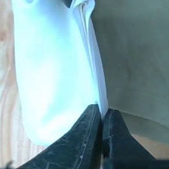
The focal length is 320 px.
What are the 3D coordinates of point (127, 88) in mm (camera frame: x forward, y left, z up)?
(190, -26, -2)

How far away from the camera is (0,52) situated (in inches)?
8.39

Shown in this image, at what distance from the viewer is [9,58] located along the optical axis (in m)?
0.212

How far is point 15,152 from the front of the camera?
21.4 cm

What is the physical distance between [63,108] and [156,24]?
0.078 meters

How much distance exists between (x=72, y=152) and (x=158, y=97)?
10.3 cm

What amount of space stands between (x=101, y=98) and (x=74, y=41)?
0.091 ft

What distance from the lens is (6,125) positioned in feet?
0.703

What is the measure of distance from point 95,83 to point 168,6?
0.077m

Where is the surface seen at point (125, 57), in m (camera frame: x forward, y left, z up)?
(0.190, -0.025, 0.017)

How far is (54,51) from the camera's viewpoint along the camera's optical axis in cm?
14.2

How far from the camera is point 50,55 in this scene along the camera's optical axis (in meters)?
0.144

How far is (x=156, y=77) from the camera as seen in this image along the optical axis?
18.5 centimetres

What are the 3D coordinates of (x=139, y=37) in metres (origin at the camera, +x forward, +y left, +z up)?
(0.187, -0.033, 0.028)

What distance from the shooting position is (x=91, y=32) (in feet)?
0.440

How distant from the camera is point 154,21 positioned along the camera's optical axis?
0.604ft
